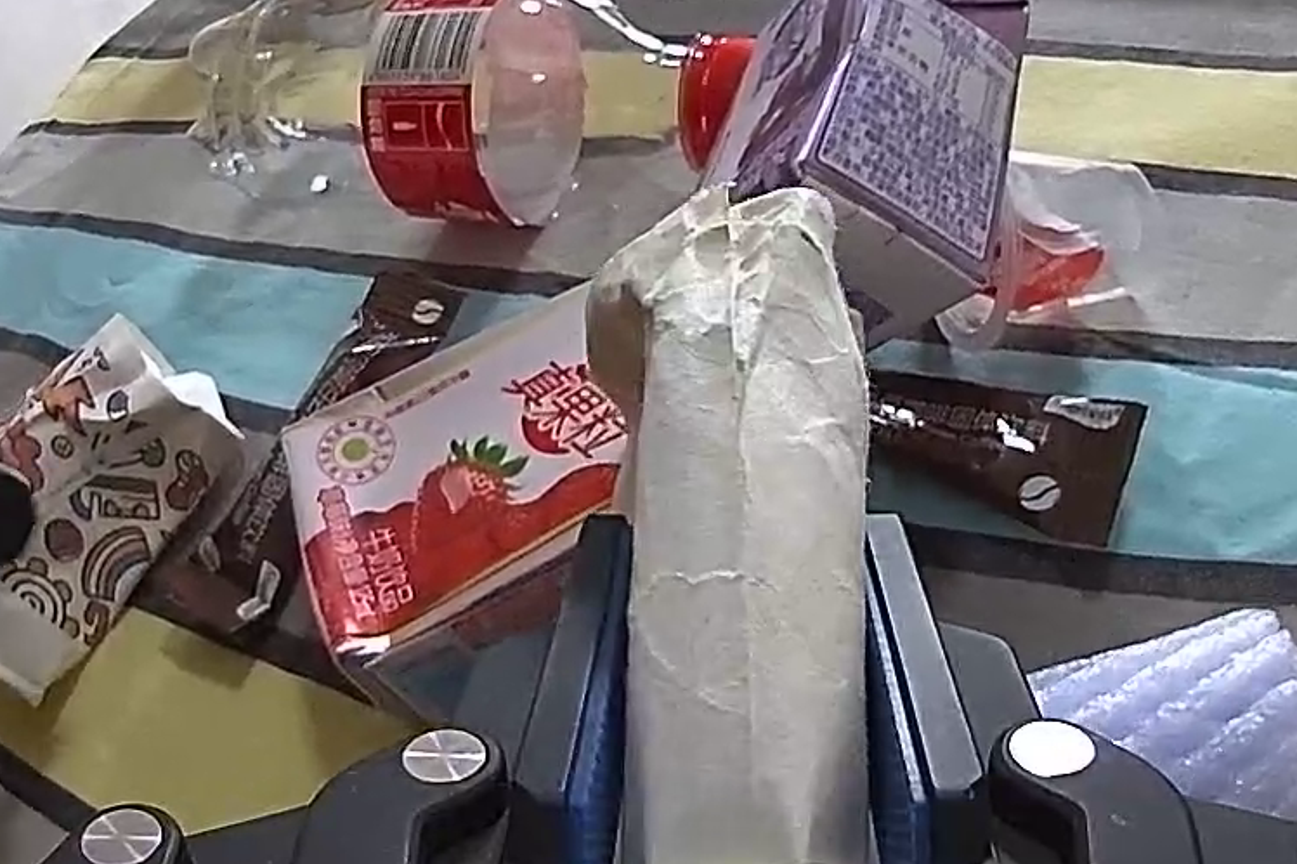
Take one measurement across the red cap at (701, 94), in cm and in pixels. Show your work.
True size: about 2.6 cm
Edges: (681, 145), (727, 34)
Apparent size = sqrt((727 - 681)^2 + (145 - 34)^2) = 120 px
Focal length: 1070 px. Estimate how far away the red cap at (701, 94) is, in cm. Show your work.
Depth = focal length * true size / apparent size = 1070 * 2.6 / 120 = 23.2 cm
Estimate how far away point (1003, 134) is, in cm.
17.7
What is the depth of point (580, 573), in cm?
10.4
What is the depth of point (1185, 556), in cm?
16.4
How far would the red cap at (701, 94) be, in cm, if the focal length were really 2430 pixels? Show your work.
Depth = focal length * true size / apparent size = 2430 * 2.6 / 120 = 52.6 cm
